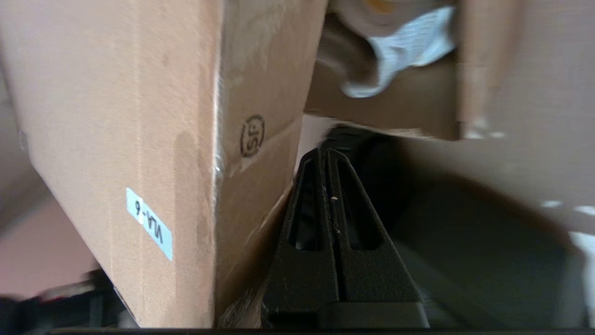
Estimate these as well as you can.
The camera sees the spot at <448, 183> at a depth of 43.3 cm.
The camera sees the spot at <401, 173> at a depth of 44.6 cm.
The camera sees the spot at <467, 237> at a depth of 34.1 cm.
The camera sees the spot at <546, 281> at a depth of 30.6 cm.
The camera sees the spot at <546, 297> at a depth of 29.8 cm.
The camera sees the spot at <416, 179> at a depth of 46.0 cm.
